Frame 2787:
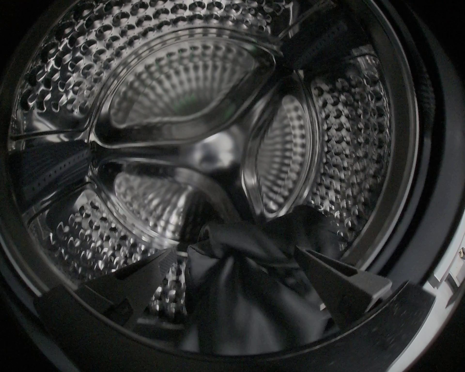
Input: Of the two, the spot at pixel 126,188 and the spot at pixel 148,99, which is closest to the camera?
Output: the spot at pixel 148,99
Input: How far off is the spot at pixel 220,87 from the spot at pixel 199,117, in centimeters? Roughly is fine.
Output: approximately 7 cm
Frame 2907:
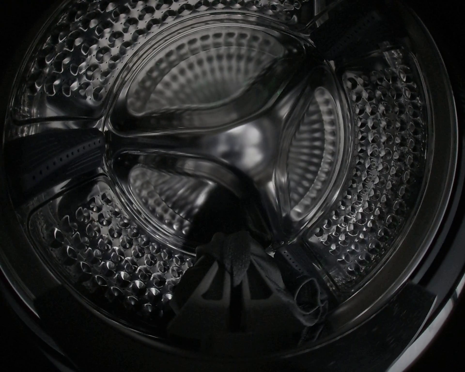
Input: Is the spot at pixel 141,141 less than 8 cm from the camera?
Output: no
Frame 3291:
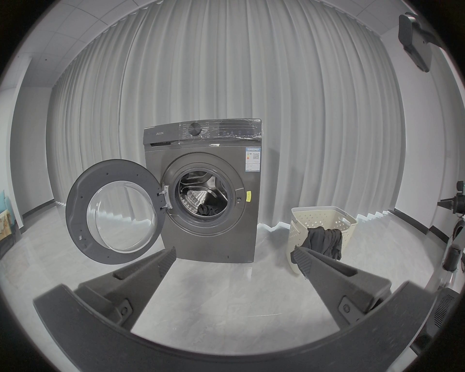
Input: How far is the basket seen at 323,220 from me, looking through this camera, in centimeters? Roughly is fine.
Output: approximately 76 cm
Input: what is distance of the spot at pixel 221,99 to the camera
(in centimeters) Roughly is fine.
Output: approximately 91 cm
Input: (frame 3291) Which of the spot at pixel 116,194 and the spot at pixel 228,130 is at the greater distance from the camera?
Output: the spot at pixel 116,194
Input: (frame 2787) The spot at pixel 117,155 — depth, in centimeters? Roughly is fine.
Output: approximately 18 cm
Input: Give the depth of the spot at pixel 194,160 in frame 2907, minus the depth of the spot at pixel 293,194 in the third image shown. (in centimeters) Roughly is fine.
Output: -86 cm
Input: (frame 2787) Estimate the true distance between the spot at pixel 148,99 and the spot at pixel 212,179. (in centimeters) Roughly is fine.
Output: approximately 18 cm
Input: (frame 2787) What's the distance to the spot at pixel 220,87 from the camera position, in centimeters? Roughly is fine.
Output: approximately 18 cm
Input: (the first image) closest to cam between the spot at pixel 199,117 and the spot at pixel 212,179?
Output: the spot at pixel 199,117
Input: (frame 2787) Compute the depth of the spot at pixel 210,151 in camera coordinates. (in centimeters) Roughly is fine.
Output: approximately 20 cm
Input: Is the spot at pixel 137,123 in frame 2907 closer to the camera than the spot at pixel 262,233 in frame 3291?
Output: yes
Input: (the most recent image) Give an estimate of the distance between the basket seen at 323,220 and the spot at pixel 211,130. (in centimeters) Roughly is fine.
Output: approximately 92 cm
